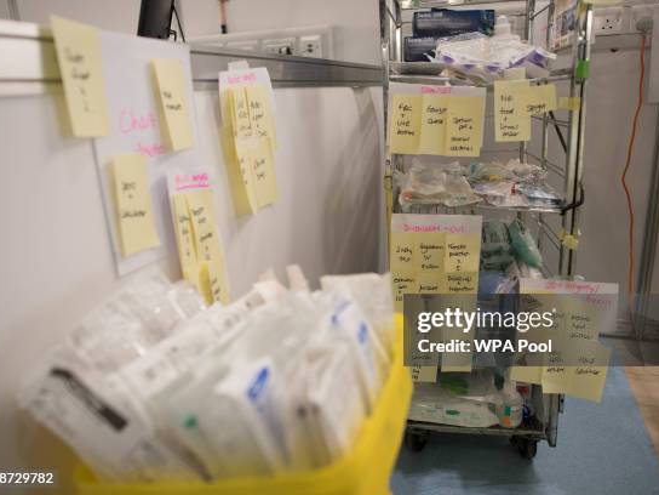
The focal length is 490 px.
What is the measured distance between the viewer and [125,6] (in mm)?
2429

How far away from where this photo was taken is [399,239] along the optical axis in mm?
1274

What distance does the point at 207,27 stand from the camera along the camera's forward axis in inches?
91.1

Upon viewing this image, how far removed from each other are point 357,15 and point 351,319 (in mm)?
1949

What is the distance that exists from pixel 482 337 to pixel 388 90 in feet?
2.39

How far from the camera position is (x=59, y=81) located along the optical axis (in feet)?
1.58

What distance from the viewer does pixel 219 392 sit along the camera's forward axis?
356 mm

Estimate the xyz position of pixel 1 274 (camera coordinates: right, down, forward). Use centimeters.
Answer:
(-29, 2, 44)

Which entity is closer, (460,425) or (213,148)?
(213,148)

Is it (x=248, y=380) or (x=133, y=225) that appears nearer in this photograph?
(x=248, y=380)

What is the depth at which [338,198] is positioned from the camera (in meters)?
1.57

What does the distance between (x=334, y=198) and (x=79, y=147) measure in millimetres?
1052

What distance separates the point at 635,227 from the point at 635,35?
29.7 inches

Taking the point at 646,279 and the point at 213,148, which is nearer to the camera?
the point at 213,148

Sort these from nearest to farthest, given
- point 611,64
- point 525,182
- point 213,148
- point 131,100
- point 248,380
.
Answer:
point 248,380 → point 131,100 → point 213,148 → point 525,182 → point 611,64

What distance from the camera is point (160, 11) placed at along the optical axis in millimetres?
912

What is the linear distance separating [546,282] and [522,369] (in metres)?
0.27

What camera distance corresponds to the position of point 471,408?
1.44 metres

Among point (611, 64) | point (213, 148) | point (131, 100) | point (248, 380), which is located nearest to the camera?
point (248, 380)

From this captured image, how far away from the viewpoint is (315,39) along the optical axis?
2.11 metres

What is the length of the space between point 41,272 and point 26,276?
0.02m

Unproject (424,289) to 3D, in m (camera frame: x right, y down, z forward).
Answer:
(0.25, 0.11, 1.31)

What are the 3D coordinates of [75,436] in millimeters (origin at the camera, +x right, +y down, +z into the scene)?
(-195, 145, 381)
